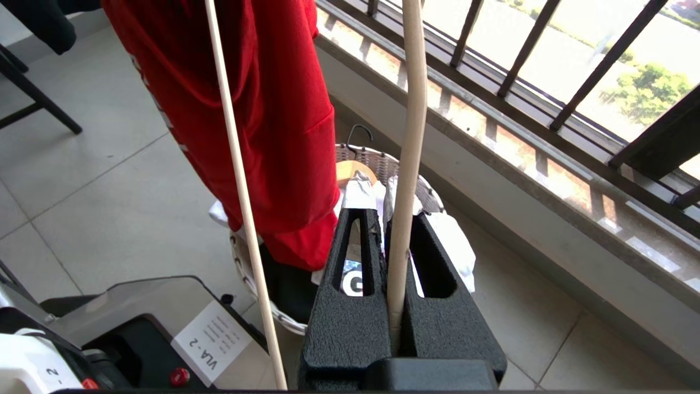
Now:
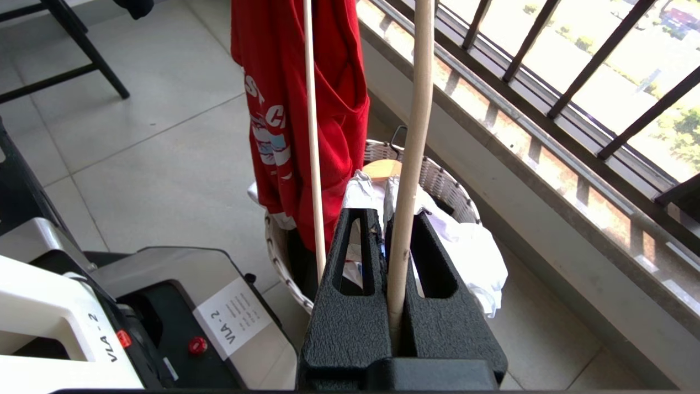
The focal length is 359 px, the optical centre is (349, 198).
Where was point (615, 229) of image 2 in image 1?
[576, 196]
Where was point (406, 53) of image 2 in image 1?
[354, 51]
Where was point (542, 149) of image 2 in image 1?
[498, 128]
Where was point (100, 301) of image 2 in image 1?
[61, 352]
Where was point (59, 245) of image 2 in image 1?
[9, 302]
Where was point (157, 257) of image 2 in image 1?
[127, 293]
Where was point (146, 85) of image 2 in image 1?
[98, 118]
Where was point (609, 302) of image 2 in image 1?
[582, 267]
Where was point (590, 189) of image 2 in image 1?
[548, 161]
